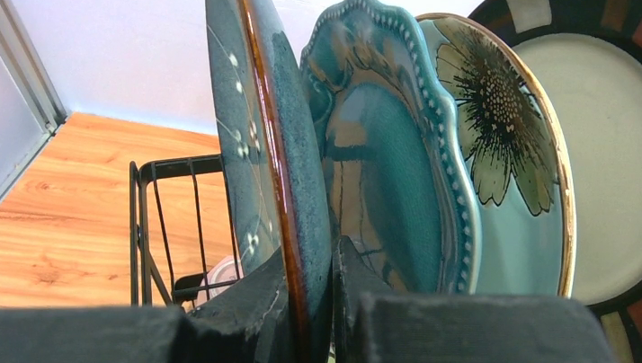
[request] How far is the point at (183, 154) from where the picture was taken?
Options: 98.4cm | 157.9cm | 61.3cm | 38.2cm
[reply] 61.3cm
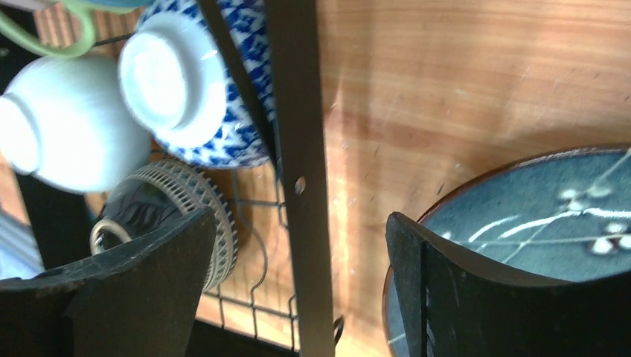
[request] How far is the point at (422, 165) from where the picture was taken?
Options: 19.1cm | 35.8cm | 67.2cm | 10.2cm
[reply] 19.1cm
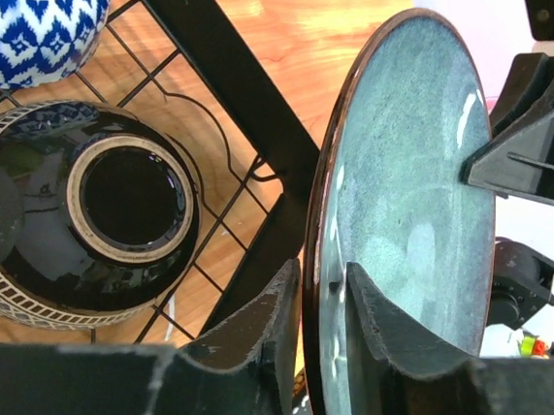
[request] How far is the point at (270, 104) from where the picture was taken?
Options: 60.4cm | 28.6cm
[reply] 28.6cm
